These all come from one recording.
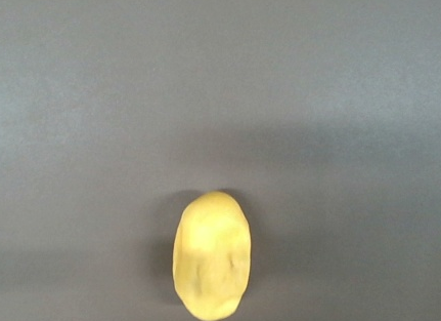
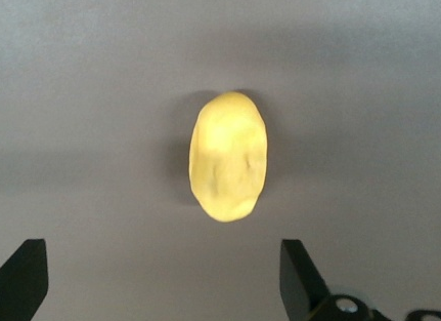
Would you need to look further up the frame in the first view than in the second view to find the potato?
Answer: no
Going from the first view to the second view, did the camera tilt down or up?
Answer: down
